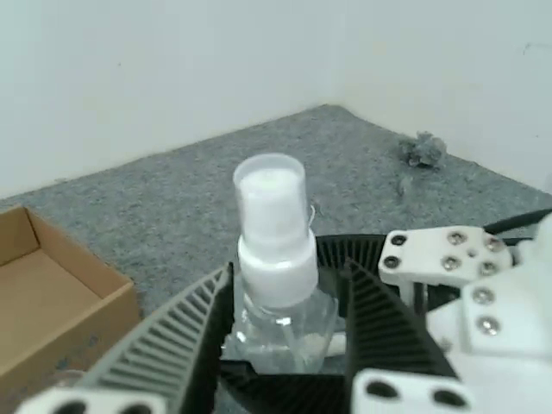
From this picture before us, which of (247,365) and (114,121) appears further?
(114,121)

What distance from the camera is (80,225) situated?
0.43 metres

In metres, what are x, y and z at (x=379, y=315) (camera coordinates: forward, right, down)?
(0.103, 0.028, 0.028)

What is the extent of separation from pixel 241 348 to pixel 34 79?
0.43 metres

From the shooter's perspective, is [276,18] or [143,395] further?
[276,18]

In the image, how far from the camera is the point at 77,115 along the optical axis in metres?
0.48

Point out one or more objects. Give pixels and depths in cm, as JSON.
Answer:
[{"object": "bottle", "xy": [280, 324], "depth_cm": 13.6}]

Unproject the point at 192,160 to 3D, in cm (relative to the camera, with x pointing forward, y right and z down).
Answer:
(57.7, -12.3, -7.1)

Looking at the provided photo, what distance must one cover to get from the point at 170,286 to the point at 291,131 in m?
0.42

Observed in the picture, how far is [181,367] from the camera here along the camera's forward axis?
83 mm

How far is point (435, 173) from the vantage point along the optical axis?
0.62m

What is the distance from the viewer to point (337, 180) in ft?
1.87

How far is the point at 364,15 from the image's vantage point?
2.370 feet

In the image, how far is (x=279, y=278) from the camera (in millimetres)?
122

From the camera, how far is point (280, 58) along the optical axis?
0.68 m

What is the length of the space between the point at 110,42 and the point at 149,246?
0.829 feet

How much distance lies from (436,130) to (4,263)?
689 millimetres

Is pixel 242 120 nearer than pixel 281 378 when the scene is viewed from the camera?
No
